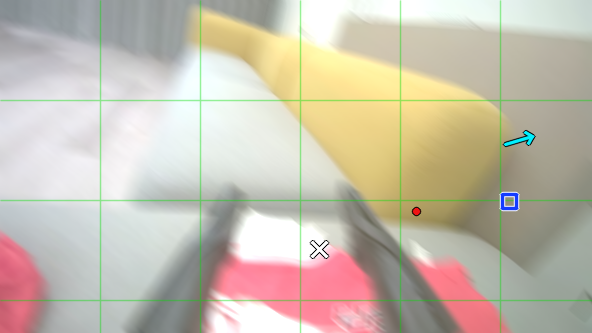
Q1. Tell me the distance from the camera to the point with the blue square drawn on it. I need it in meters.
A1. 0.687 m

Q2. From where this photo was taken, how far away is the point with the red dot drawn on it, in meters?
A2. 0.687 m

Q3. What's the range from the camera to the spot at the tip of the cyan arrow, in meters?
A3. 0.659 m

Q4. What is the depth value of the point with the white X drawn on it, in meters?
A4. 0.363 m

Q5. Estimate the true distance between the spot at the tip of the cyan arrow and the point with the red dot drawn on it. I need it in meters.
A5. 0.368 m

